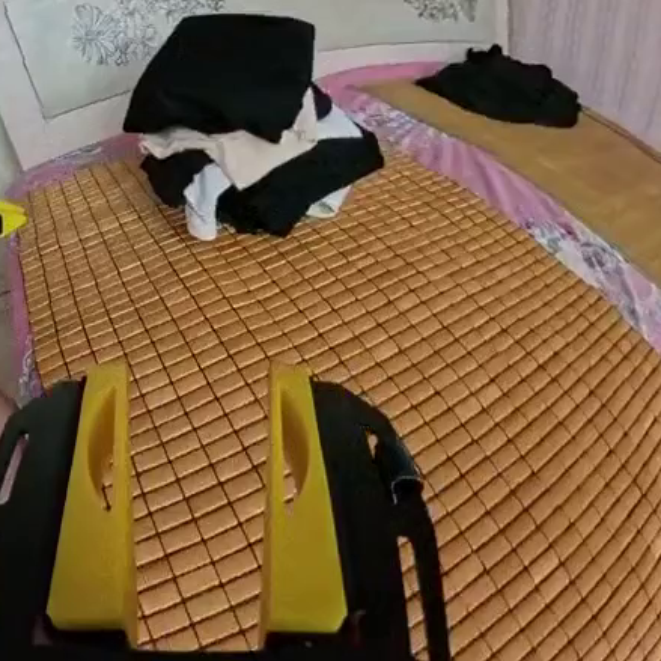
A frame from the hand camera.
The range from the camera to the spot at column 532, row 175 is 29.1 inches.
In this image, the depth of the spot at column 23, row 15 is roughly 23.8 inches.
The actual distance between the spot at column 532, row 175 and the spot at column 473, row 342 is close to 18.7 inches.
The depth of the spot at column 130, row 36 is 30.4 inches.
The spot at column 390, row 67 has a depth from the camera of 43.9 inches.
When the spot at column 328, row 216 and the spot at column 473, row 342 are compared by distance to the camera, the closer is the spot at column 473, row 342.
The distance separating the spot at column 390, row 67 and the spot at column 328, row 216 is roughly 32.6 inches.
Straight-line distance, the spot at column 23, row 15 to the spot at column 330, row 318: 37.0 inches.
